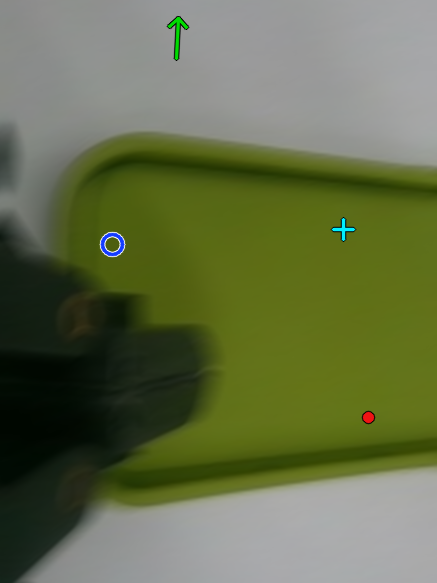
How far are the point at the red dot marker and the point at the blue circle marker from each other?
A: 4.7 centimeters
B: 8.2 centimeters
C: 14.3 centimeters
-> B
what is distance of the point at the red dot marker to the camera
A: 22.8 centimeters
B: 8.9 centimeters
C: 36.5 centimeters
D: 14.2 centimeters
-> D
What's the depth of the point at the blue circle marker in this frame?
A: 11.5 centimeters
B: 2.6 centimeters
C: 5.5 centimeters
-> A
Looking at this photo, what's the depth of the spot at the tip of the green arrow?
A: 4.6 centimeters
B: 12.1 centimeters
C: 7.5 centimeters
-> B
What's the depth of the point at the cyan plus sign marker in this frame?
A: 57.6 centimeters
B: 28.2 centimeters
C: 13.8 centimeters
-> C
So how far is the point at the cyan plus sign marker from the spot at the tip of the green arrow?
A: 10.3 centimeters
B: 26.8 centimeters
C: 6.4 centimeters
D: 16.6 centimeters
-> C
